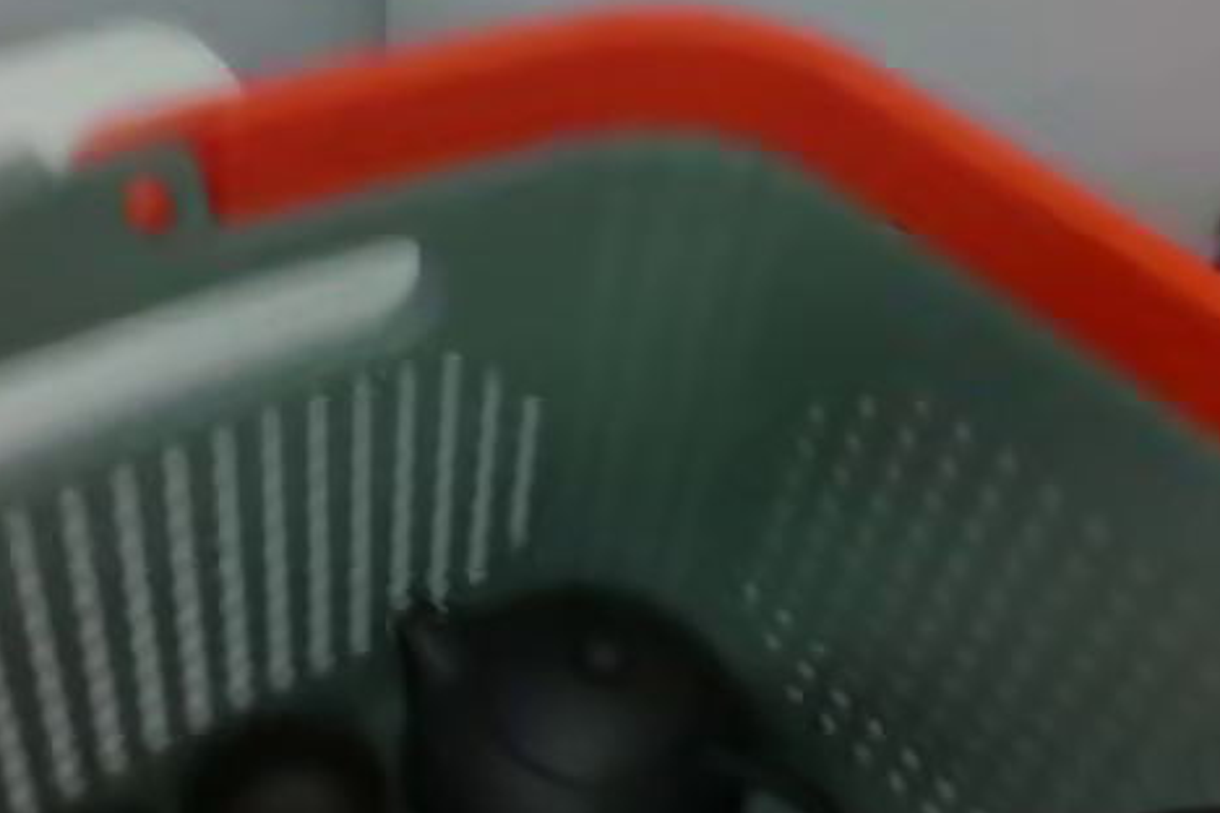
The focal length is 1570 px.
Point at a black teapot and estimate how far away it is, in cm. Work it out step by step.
Position in the image: (585, 764)
Edge pixels: (406, 770), (756, 731)
Size in the image = sqrt((756 - 406)^2 + (770 - 731)^2) = 352 px
Real size ≈ 8.1 cm
Distance from the camera = focal length * real size / size in the image = 1570 * 8.1 / 352 = 36.1 cm
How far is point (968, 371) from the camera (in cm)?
31.3
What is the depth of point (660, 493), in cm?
38.2
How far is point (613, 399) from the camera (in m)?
0.365
